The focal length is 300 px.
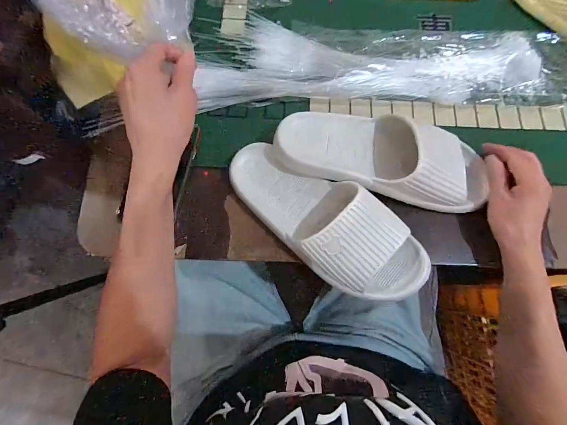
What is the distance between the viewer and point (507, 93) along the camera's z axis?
16.94 inches

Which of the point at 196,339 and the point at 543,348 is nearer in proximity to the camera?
the point at 543,348

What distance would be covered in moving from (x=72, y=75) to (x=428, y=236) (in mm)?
547

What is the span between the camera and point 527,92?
16.81 inches

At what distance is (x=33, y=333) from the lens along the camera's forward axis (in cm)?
91.9

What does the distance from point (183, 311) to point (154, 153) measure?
0.30 metres

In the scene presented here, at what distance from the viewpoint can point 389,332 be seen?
44.9 centimetres

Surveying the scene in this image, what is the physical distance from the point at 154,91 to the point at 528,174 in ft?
1.37

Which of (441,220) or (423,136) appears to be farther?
(441,220)

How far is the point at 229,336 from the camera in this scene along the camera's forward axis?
47.3 cm

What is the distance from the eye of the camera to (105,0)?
1.082 feet

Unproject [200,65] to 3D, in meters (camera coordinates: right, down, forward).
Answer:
(-0.123, -0.220, 0.435)

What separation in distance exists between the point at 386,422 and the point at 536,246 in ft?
0.89

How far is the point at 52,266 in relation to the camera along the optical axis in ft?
1.92

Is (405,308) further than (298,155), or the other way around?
(405,308)

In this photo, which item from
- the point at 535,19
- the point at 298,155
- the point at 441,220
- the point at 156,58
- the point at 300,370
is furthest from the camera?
the point at 535,19

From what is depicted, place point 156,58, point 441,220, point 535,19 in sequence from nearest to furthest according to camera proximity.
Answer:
point 156,58
point 441,220
point 535,19

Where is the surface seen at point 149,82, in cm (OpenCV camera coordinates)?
(-11.5, -11.2, 25.1)

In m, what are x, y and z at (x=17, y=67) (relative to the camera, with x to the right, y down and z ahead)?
(-0.307, -0.168, 0.335)

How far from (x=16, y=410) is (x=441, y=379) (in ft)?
3.65

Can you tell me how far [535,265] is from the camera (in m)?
0.35

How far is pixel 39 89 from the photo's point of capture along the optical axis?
0.36 metres

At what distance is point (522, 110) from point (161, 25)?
52.1 centimetres
